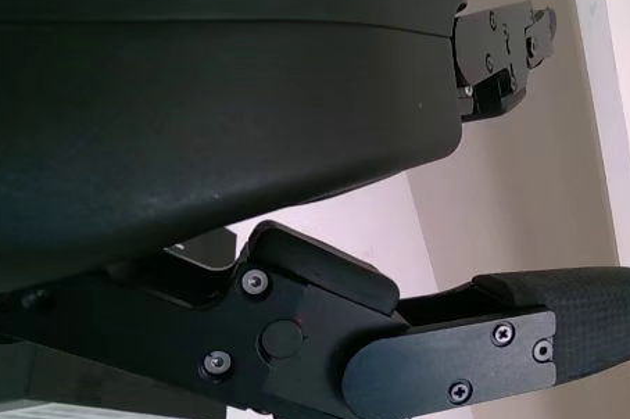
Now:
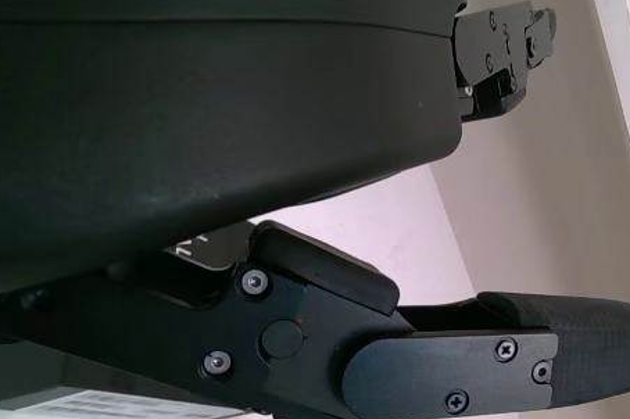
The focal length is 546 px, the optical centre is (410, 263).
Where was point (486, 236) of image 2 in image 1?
[456, 245]
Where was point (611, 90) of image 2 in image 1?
[588, 113]
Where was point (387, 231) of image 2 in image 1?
[360, 236]
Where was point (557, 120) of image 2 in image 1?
[533, 137]
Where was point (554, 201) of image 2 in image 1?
[525, 216]
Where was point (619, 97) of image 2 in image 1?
[595, 121]
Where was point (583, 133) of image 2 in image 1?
[558, 153]
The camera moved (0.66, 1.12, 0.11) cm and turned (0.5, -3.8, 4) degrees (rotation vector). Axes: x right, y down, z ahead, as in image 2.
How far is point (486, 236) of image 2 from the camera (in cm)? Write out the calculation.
In image 1: (456, 245)
Lens distortion: small
With the camera's turn undone = (456, 245) rotated by (-0.5, 3.8, -4) degrees = (491, 245)
Shift in y = 245 - 236 = 9 px, too small to triangulate
Estimated depth ≈ 67.0 cm
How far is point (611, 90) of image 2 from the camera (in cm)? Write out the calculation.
In image 1: (588, 113)
Lens distortion: small
With the camera's turn undone = (588, 113) rotated by (-0.5, 3.8, -4) degrees = (617, 101)
Shift in y = 101 - 90 = 11 px
Pixels from centre = 101 - 263 = -162 px
Depth = (focal length × move down - pixels from centre × move ahead) / shift = (546 × 1.12 - (-162) × 0.11) / 11 = (611.52 - (-17.82)) / 11 = 629.34 / 11 = 57.2 cm
